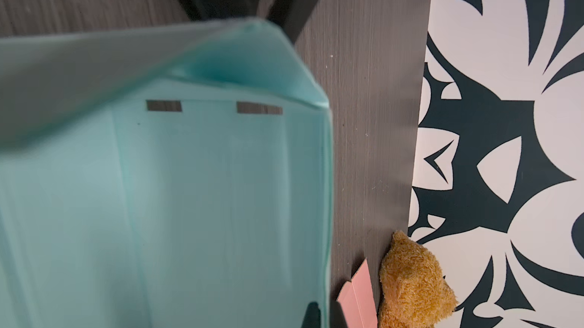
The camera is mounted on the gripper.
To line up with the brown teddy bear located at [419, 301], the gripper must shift right.
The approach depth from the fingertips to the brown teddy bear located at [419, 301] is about 186 mm.
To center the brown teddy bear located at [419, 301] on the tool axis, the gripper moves 143 mm right and 241 mm down.
